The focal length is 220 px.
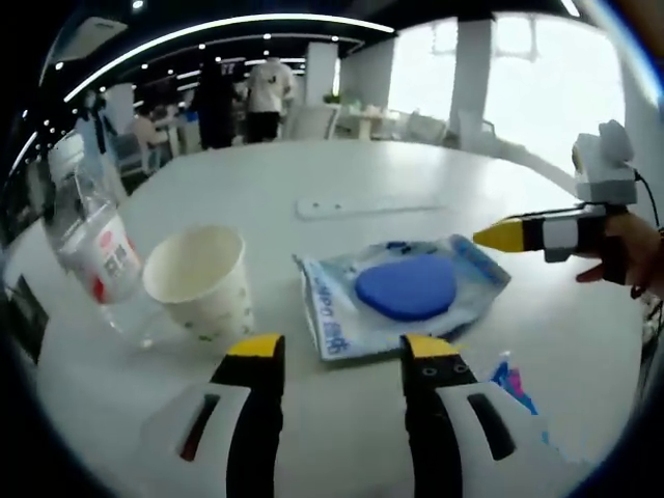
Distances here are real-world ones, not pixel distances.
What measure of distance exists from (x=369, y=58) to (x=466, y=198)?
5274 mm

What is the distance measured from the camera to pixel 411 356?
8.7 cm

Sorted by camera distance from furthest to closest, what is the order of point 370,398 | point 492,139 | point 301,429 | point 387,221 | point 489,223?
point 492,139 > point 489,223 > point 387,221 > point 370,398 > point 301,429

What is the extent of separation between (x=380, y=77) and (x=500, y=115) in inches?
117.14

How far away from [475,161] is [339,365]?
1.072 m

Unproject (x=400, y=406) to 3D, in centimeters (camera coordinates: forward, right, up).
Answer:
(11.6, 4.1, -11.1)

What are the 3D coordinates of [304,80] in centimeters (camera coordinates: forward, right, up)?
(420.2, -88.2, 392.4)

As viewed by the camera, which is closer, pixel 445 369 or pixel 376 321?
pixel 445 369

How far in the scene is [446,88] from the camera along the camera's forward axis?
232.7 cm

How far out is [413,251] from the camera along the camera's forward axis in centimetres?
24.4

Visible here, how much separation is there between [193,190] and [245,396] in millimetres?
457

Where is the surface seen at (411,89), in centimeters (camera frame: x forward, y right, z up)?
(297.7, 120.9, 263.8)

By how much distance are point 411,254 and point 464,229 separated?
5.54 inches

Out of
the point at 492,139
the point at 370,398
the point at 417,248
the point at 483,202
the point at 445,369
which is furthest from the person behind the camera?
the point at 492,139

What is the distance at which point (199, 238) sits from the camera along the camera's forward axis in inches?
5.16

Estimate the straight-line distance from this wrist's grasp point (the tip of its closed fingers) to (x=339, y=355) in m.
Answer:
0.028

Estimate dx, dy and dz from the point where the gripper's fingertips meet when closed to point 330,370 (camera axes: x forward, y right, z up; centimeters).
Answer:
(1.4, -0.5, -4.1)

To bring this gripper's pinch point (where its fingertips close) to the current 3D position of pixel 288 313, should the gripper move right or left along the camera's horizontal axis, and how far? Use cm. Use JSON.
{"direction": "left", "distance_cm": 4.2}

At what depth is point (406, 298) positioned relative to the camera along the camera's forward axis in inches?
7.09

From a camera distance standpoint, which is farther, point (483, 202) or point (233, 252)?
point (483, 202)

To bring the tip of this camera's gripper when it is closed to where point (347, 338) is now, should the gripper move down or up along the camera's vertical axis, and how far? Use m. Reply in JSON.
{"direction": "down", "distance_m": 0.020}

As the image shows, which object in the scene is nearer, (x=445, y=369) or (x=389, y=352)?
(x=445, y=369)

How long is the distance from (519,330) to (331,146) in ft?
2.391

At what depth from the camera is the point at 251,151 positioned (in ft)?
2.099

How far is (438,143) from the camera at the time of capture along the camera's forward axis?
83.70 inches

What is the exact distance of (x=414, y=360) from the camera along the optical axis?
0.270ft

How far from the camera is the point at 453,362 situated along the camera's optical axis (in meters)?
0.076
